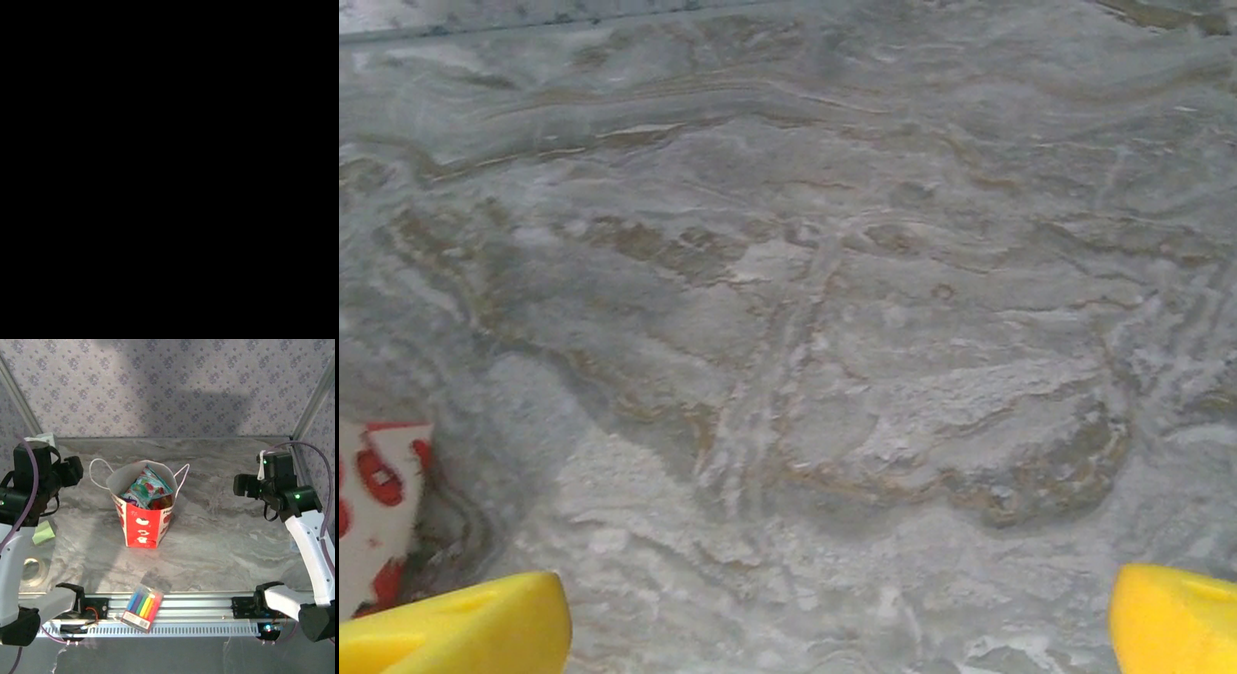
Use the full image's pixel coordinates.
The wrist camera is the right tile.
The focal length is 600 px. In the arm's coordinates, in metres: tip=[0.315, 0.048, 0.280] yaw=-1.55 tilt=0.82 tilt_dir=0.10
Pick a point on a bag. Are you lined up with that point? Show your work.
Bag: at (369, 494)
Where the gripper would land if lowered straight down: (882, 603)
Gap right in the image ~ -0.259 m
Gap up in the image ~ 0.057 m
Image right, in the arm's axes = (cos(yaw), sin(yaw)) = (cos(-1.55), sin(-1.55)) = (0.021, -1.000)
Image up, in the arm's axes = (-sin(yaw), cos(yaw)) = (1.000, 0.021)
Move = gap right * image right + gap up * image up = -0.259 * (0.021, -1.000) + 0.057 * (1.000, 0.021) = (0.052, 0.260) m
Goal = tip + move = (0.315, 0.048) + (0.052, 0.260) = (0.367, 0.308) m
Length of the move = sqrt(0.052**2 + 0.260**2) = 0.265 m
Lined up (within 0.02 m)? 0.265 >= 0.02, so no
